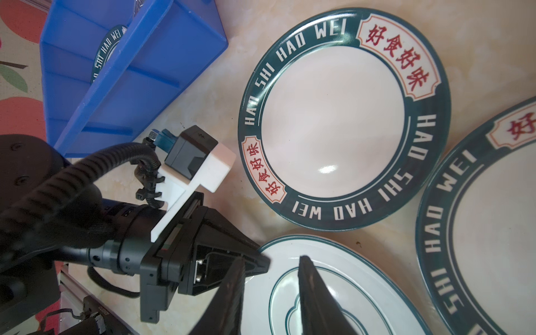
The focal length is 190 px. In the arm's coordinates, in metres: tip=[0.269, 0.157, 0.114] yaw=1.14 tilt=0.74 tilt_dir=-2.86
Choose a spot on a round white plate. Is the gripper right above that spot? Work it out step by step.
Round white plate: pixel (378, 311)
Going straight down, the gripper lands at: (317, 225)
Offset right in the picture ≈ 0.045 m
Offset up in the picture ≈ -0.061 m
Picture right, in the arm's axes = (cos(yaw), sin(yaw)) = (cos(1.14), sin(1.14)) = (0.418, 0.909)
Picture up, in the arm's axes = (-sin(yaw), cos(yaw)) = (-0.909, 0.418)
Move = offset right × picture right + offset up × picture up = 0.045 × (0.418, 0.909) + (-0.061) × (-0.909, 0.418) = (0.074, 0.015) m
New position = tip + move = (0.269, 0.157) + (0.074, 0.015) = (0.343, 0.172) m
Length of the move = √(0.074² + 0.015²) = 0.076 m
Lined up (within 0.02 m)? 0.076 ≥ 0.02, so no
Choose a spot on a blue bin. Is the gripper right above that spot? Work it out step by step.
Blue bin: pixel (174, 38)
Going straight down, the gripper lands at: (317, 225)
Offset right in the picture ≈ -0.140 m
Offset up in the picture ≈ 0.183 m
Picture right, in the arm's axes = (cos(yaw), sin(yaw)) = (cos(1.14), sin(1.14)) = (0.418, 0.909)
Picture up, in the arm's axes = (-sin(yaw), cos(yaw)) = (-0.909, 0.418)
Move = offset right × picture right + offset up × picture up = -0.140 × (0.418, 0.909) + 0.183 × (-0.909, 0.418) = (-0.225, -0.051) m
New position = tip + move = (0.269, 0.157) + (-0.225, -0.051) = (0.044, 0.106) m
Length of the move = √((-0.225)² + (-0.051)²) = 0.231 m
Lined up (within 0.02 m)? 0.231 ≥ 0.02, so no
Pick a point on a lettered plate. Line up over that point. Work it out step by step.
Lettered plate: pixel (345, 117)
Going straight down, the gripper lands at: (317, 225)
Offset right in the picture ≈ 0.025 m
Offset up in the picture ≈ 0.090 m
Picture right, in the arm's axes = (cos(yaw), sin(yaw)) = (cos(1.14), sin(1.14)) = (0.418, 0.909)
Picture up, in the arm's axes = (-sin(yaw), cos(yaw)) = (-0.909, 0.418)
Move = offset right × picture right + offset up × picture up = 0.025 × (0.418, 0.909) + 0.090 × (-0.909, 0.418) = (-0.071, 0.060) m
New position = tip + move = (0.269, 0.157) + (-0.071, 0.060) = (0.198, 0.217) m
Length of the move = √((-0.071)² + 0.060²) = 0.093 m
Already lined up (within 0.02 m)? 0.093 ≥ 0.02, so no
